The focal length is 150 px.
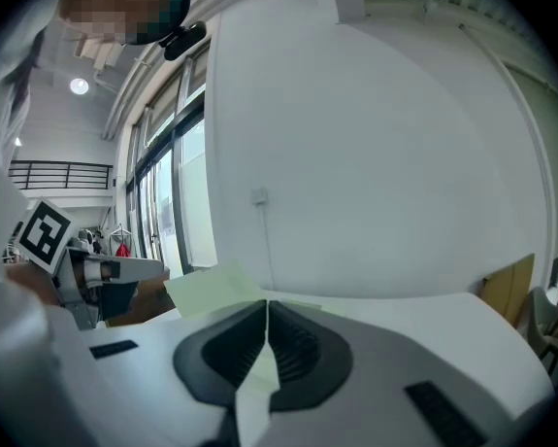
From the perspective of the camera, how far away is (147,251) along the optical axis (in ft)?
6.866

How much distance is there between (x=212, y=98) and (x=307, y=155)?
3.195ft

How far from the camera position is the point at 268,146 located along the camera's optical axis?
725 millimetres

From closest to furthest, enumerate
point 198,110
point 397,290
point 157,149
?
point 397,290
point 198,110
point 157,149

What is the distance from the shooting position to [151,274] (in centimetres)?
15.8

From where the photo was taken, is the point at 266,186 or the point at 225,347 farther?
the point at 266,186

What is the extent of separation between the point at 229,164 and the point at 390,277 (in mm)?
1018

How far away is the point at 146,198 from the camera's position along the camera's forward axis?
6.576 feet

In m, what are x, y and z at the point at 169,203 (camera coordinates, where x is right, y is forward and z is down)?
(-1.480, 1.675, -0.279)

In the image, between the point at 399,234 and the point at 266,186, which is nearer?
the point at 399,234

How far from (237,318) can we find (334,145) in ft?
2.348

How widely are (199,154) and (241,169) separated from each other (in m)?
1.061

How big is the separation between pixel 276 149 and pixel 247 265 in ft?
2.147

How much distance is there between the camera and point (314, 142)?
2.067ft

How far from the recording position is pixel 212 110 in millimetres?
885

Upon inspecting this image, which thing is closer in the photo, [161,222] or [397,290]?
[397,290]

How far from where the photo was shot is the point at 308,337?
0.063 metres

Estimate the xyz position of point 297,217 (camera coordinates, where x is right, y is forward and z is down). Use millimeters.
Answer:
(86, 678, -30)

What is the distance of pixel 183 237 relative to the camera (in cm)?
155.7

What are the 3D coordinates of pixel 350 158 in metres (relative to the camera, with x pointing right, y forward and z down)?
(0.310, 0.571, -0.278)

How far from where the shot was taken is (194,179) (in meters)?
1.478

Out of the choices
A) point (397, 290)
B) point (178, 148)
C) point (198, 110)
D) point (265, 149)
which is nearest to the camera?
point (397, 290)

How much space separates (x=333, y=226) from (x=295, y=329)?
585mm
